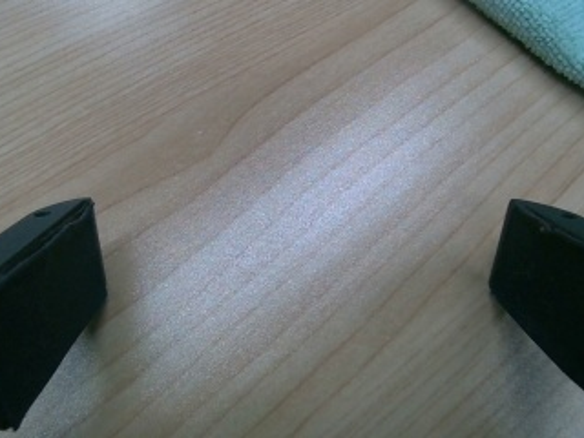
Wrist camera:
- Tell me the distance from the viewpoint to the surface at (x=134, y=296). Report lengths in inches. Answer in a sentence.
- It's about 3.7 inches away.
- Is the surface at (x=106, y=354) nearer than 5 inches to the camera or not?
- yes
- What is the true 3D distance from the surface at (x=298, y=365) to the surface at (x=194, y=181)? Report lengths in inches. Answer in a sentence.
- It's about 2.1 inches.
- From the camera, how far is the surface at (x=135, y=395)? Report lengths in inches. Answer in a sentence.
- I'd say 3.4 inches.
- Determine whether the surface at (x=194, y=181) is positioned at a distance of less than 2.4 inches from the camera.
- no
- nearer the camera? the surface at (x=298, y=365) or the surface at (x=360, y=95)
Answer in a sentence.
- It's the surface at (x=298, y=365).
